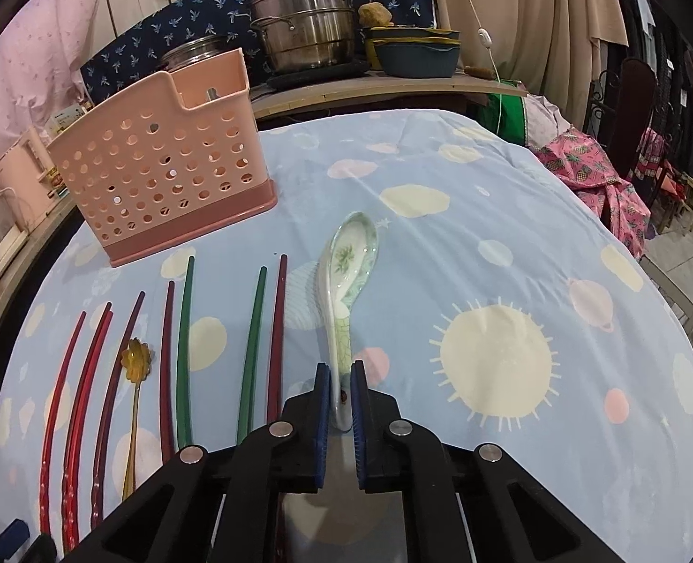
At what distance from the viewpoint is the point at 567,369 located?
0.11 metres

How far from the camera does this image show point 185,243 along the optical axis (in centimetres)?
22.0

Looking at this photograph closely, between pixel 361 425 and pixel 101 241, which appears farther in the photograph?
pixel 101 241

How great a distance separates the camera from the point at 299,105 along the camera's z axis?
0.51 m

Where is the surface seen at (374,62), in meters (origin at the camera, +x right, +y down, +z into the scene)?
(0.090, -0.694, 0.724)

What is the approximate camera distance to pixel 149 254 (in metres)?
0.22

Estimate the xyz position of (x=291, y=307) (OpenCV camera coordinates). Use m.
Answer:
(-0.030, 0.014, 0.158)

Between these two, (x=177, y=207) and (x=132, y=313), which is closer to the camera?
(x=132, y=313)

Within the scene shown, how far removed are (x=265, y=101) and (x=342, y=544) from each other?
740 mm

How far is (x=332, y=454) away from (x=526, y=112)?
922mm

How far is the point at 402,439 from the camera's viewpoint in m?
0.07

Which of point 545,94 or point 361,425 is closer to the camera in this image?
point 361,425

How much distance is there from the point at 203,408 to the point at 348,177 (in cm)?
21.7

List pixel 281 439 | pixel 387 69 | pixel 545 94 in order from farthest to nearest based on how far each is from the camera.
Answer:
pixel 545 94 → pixel 387 69 → pixel 281 439

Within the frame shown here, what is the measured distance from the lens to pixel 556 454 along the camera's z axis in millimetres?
84

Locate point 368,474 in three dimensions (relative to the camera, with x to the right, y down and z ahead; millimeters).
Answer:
(6, 48, 61)

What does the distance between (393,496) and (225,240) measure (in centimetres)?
20.3

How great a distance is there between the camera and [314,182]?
255 mm

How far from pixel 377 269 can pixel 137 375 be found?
0.16m

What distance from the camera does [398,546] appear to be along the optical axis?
7.3 cm

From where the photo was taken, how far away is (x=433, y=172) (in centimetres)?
24.6

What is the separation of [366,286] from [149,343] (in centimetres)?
14.2

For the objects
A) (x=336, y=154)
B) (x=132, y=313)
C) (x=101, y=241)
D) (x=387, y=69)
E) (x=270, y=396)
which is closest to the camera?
(x=270, y=396)
